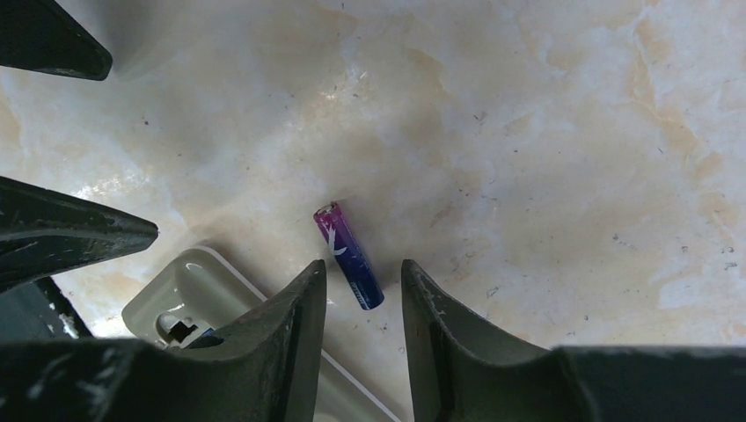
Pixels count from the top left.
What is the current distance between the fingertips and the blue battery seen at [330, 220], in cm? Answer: 2.5 cm
